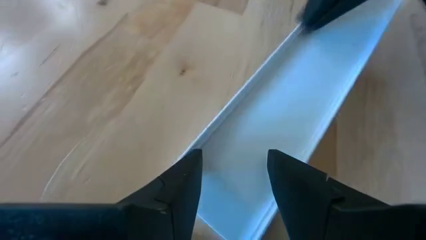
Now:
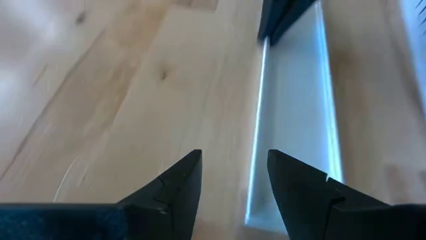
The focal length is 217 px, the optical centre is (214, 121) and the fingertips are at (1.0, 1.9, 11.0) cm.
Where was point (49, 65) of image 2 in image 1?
[62, 45]
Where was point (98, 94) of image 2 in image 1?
[111, 80]
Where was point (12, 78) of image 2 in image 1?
[19, 54]
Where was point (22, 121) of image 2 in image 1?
[24, 97]
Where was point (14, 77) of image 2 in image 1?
[22, 53]
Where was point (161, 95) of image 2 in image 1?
[177, 90]
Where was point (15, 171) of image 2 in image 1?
[8, 150]
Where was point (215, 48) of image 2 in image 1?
[239, 50]
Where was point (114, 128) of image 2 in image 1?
[122, 119]
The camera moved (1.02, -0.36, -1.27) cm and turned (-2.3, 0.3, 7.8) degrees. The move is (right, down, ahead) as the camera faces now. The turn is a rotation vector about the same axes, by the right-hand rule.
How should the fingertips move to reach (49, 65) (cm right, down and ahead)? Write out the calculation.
Same point in image 1: (62, 45)
Lens distortion: small
With the camera's turn undone = (62, 45) rotated by (2.3, -0.3, -7.8) degrees = (49, 57)
Disparity in y = 57 - 65 = -8 px, too small to triangulate
Estimated depth: about 16.6 cm
Right of the camera: about -12.8 cm
Down from the camera: about -4.4 cm
From the fingertips = (right, down, depth) - fingertips = (-12.8, -4.4, 16.6) - (1.0, 1.9, 11.0) = (-13.8, -6.3, 5.6) cm
Would closing now pinch that exact spot? no
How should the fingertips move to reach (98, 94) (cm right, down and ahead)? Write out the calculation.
Same point in image 1: (111, 80)
Lens distortion: small
With the camera's turn undone = (111, 80) rotated by (2.3, -0.3, -7.8) degrees = (104, 85)
Disparity in y = 85 - 94 = -9 px, too small to triangulate
Estimated depth: about 15.5 cm
Right of the camera = (x - centre x) * depth / focal length = (98 - 214) * 15.5 / 217 = -8.3 cm
Down from the camera = (y - centre y) * depth / focal length = (94 - 121) * 15.5 / 217 = -1.9 cm
From the fingertips = (right, down, depth) - fingertips = (-8.3, -1.9, 15.5) - (1.0, 1.9, 11.0) = (-9.3, -3.8, 4.5) cm
Would closing now pinch that exact spot? no
